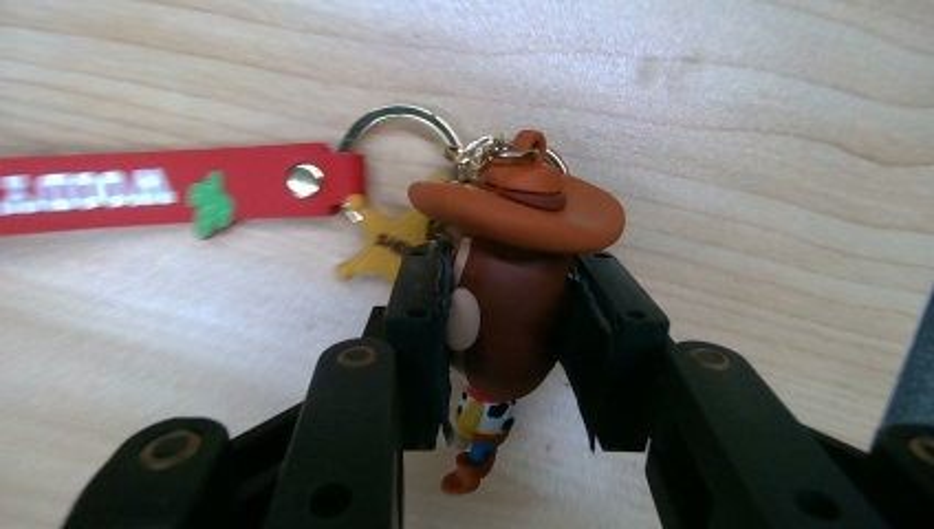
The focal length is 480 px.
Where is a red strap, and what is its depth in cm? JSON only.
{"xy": [75, 192], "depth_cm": 9.6}
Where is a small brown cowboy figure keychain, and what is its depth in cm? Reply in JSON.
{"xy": [534, 217], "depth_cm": 7.9}
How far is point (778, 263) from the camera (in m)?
0.116
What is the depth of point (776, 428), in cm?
5.7
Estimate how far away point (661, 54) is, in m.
0.109
